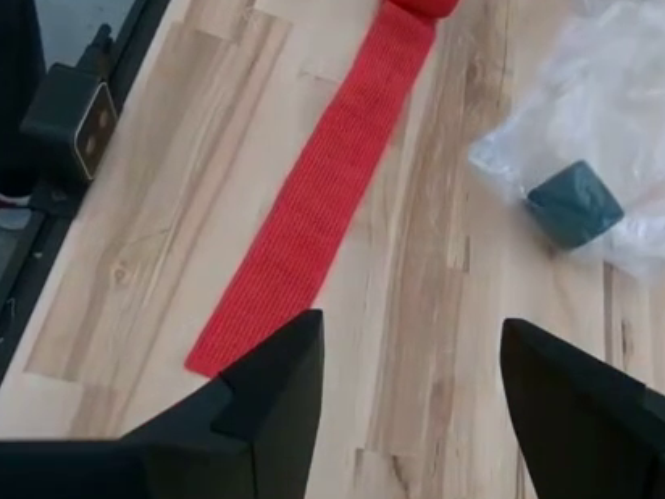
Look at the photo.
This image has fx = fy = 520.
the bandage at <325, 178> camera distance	35 centimeters.
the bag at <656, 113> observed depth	47 centimeters.
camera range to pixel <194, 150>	33 centimeters.
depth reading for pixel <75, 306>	29 centimeters.
